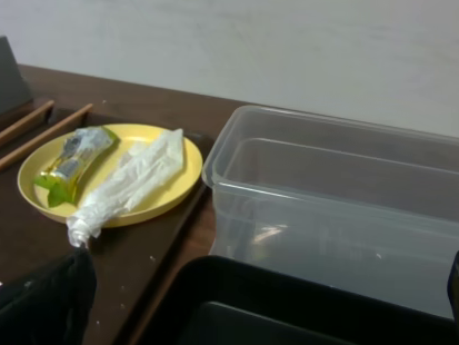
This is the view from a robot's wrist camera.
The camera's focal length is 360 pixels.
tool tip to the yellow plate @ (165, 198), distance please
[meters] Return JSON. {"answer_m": 0.295}
